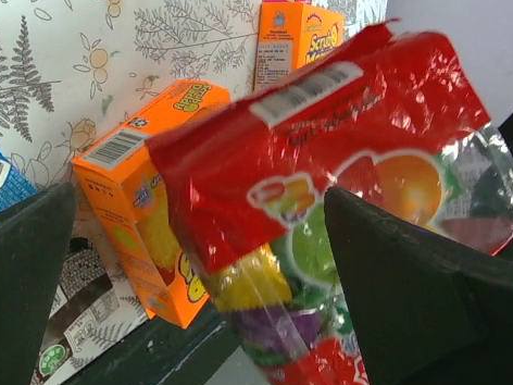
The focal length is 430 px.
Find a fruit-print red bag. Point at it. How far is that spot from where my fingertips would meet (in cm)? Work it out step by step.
Where the fingertips would meet: at (198, 193), depth ≈ 14.9 cm
Fruit-print red bag: at (383, 121), depth ≈ 17.7 cm
Forward = object depth − fingertip depth = 17.7 − 14.9 = 2.8 cm
Right of the fingertips ≈ 7.7 cm
Down from the fingertips ≈ -2.7 cm
Total distance = √(forward² + right² + down²) = √(2.8² + 7.7² + (-2.7)²) = 8.6 cm
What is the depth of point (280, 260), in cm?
17.7
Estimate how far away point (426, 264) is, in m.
0.081
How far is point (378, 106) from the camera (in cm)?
17.7
